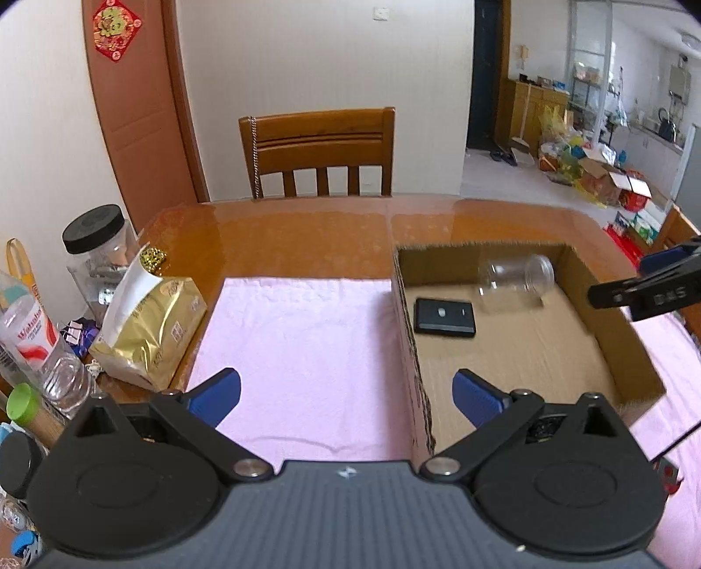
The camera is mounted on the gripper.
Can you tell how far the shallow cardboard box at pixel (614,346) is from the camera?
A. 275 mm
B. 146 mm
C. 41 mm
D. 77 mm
A. 275 mm
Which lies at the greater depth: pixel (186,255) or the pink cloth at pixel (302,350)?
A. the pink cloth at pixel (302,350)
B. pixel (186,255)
B. pixel (186,255)
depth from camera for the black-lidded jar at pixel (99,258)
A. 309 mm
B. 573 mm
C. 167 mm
A. 309 mm
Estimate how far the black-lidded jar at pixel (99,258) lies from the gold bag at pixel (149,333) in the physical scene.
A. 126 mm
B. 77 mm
A. 126 mm
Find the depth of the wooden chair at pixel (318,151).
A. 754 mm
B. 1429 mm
A. 754 mm
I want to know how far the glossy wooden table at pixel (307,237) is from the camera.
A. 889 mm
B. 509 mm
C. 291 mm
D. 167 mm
B. 509 mm
